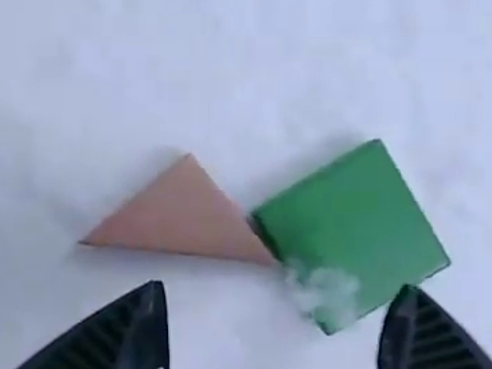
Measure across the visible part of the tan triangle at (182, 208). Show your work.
True size ~ 2.4 cm
Edges: (178, 253), (189, 155)
Size in pixels = sqrt((189 - 178)**2 + (253 - 155)**2) = 99 px
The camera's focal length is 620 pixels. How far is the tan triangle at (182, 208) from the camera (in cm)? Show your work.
Distance from the camera = focal length * true size / size in pixels = 620 * 2.4 / 99 = 15.0 cm
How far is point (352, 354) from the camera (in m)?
0.161
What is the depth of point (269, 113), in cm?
15.6
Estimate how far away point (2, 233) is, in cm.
15.5
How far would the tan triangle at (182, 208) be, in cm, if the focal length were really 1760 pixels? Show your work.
Distance from the camera = focal length * true size / size in pixels = 1760 * 2.4 / 99 = 42.7 cm
